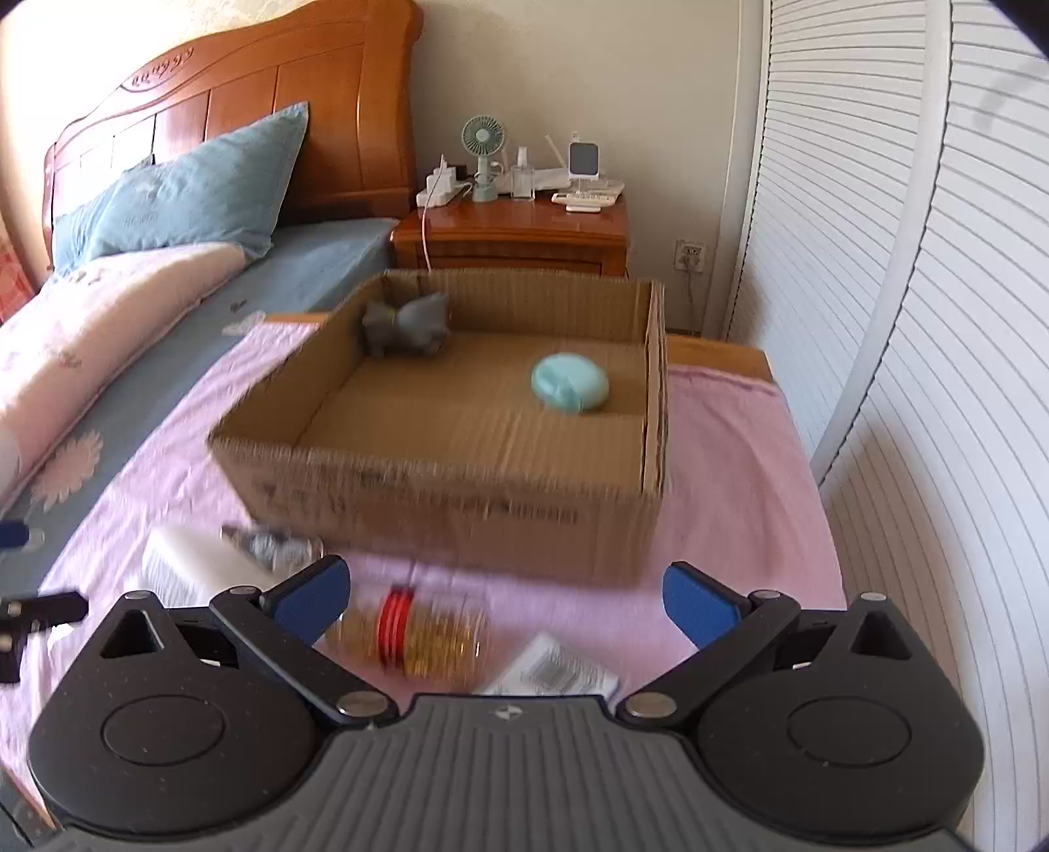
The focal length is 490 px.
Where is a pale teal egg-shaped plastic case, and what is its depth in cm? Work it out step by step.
Pixel: (570, 382)
Endpoints: (532, 383), (608, 383)
Apparent size = 608 - 532 = 76 px
True size: about 5.4 cm
Distance from the camera = focal length * true size / apparent size = 490 * 5.4 / 76 = 34.8 cm
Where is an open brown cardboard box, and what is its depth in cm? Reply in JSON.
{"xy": [459, 504], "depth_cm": 22.6}
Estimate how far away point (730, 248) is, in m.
1.150
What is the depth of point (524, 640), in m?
0.238
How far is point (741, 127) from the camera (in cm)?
91.7
